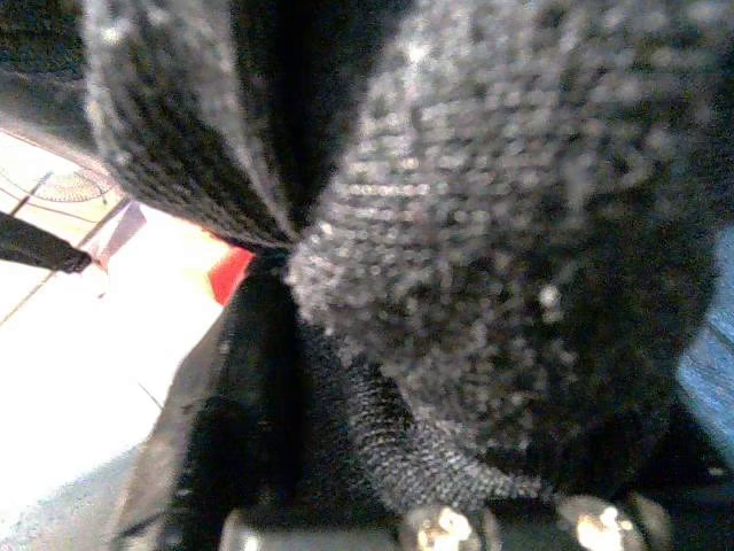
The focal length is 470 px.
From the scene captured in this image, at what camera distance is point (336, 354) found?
69 millimetres

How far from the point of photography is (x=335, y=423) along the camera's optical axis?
0.07 meters

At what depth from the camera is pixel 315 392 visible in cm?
6.9

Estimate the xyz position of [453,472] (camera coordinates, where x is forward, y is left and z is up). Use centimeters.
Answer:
(6.1, -1.1, -2.7)

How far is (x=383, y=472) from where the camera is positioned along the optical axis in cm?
6.4

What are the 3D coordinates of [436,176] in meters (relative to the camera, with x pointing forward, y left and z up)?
(0.050, -0.007, 0.010)

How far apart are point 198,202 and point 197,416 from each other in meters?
0.03

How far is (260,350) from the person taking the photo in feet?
0.22

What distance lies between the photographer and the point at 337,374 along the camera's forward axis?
0.07m

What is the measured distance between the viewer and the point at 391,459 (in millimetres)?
65

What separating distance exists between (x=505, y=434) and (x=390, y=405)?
0.056 feet

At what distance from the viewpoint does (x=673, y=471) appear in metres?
0.06

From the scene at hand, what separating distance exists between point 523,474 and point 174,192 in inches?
2.18

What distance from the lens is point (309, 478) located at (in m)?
0.07

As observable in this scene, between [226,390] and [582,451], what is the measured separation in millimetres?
46

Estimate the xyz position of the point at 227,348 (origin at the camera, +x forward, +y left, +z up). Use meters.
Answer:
(0.066, 0.020, -0.011)
